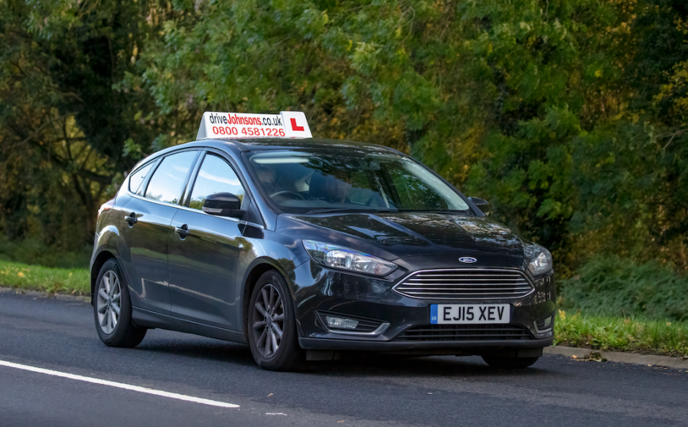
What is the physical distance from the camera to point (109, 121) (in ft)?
190

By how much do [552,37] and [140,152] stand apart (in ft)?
70.0

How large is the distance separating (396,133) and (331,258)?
3042cm

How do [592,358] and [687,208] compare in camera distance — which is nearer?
[592,358]

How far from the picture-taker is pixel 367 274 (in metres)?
14.7

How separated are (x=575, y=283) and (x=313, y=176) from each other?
53.0 feet

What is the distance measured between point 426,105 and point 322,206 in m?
17.3

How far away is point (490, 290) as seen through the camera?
15.0 metres

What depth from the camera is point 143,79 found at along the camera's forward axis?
1805 inches

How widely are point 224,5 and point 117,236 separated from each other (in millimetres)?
20894

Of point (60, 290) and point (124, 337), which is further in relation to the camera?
point (60, 290)

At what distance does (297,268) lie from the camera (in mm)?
15122

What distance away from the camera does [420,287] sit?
1469 cm

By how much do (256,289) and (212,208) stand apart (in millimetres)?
836

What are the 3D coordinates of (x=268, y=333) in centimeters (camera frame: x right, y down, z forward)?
(-56, 89, 1577)

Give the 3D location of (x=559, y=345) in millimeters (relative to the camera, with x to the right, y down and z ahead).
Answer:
(1947, 1187, 19206)

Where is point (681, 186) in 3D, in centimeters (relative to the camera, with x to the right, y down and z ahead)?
(511, -41, 3224)

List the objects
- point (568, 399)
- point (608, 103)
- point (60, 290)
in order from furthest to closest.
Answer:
point (608, 103) → point (60, 290) → point (568, 399)

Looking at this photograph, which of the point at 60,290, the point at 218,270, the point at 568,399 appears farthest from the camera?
the point at 60,290

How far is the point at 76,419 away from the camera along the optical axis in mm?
12254

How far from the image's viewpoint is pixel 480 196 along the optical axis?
36558 mm

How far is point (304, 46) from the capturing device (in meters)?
38.5
